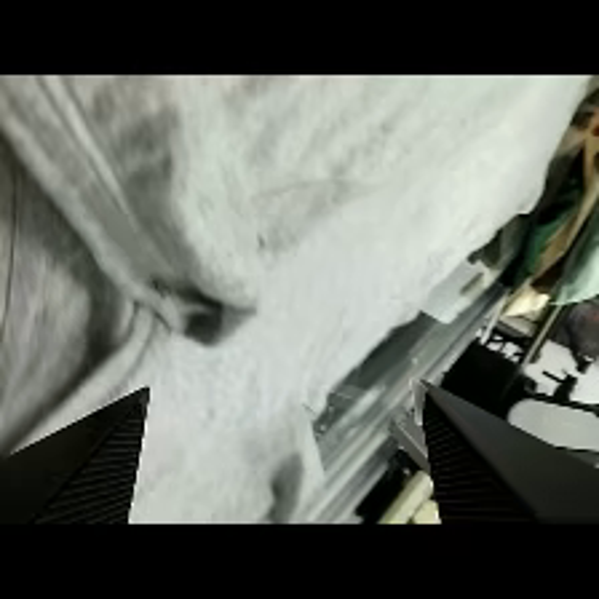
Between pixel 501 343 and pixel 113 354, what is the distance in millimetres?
3250

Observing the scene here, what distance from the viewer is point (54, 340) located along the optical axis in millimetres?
225

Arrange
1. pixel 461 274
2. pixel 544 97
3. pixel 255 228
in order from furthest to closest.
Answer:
pixel 461 274 → pixel 544 97 → pixel 255 228

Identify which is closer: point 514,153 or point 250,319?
point 250,319

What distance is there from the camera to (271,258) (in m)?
0.295

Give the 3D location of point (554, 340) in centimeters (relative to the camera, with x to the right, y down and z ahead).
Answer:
(140.4, 16.0, 326.8)

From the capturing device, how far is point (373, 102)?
0.965 ft

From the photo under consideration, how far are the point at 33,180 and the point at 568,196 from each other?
799 mm

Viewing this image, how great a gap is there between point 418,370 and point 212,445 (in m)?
0.435

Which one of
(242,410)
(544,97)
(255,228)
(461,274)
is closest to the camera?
(255,228)

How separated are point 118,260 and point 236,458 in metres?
0.193

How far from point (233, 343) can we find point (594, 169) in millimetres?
697

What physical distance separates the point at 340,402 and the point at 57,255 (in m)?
0.381

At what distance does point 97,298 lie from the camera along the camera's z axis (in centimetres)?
23.0

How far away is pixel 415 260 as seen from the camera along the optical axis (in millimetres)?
468

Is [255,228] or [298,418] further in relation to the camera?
[298,418]

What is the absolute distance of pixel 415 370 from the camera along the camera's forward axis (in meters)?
0.732

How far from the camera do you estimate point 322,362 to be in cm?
41.8

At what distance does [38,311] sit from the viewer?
213 mm

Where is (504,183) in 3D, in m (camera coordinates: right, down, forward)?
(0.198, -0.111, 0.563)

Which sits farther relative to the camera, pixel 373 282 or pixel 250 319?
pixel 373 282

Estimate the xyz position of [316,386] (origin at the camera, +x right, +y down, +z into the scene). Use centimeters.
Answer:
(2.6, 5.2, 43.5)

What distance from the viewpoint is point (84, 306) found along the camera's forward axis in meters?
0.227
